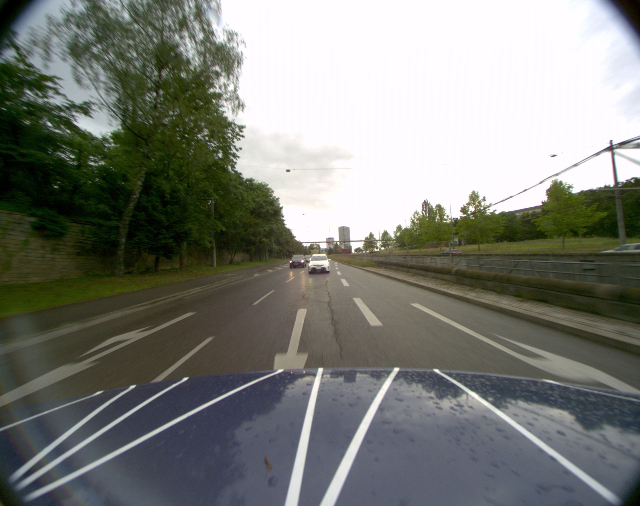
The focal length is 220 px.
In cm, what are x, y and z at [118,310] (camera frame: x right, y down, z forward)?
(-619, 168, 687)

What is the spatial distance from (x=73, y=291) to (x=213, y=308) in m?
7.40

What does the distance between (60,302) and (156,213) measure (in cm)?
612

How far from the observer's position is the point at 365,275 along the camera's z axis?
1548 centimetres

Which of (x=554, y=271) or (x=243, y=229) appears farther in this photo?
(x=243, y=229)

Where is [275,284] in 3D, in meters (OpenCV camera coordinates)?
(-2.67, 1.67, 13.21)

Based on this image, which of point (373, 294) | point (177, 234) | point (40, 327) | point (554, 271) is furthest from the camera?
point (554, 271)

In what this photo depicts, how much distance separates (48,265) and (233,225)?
14285mm

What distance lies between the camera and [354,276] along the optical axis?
583 inches

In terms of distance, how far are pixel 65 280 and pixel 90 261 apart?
1580 mm

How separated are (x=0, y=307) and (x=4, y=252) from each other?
4.21 m

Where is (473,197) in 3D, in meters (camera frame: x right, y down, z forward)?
(31.25, -11.86, 46.20)

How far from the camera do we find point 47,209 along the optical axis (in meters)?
11.7

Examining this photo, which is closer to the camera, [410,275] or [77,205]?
[410,275]

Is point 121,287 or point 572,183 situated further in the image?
point 572,183

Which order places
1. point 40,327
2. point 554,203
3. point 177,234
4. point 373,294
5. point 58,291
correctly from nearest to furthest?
point 40,327 < point 373,294 < point 58,291 < point 177,234 < point 554,203

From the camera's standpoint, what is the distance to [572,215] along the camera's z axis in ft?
93.5

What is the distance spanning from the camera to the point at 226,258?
32593 millimetres

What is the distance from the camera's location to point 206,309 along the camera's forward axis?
24.2 ft

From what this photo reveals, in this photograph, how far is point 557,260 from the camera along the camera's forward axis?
18.9m

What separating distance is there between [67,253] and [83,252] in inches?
31.2

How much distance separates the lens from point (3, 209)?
938cm

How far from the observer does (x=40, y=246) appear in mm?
10530
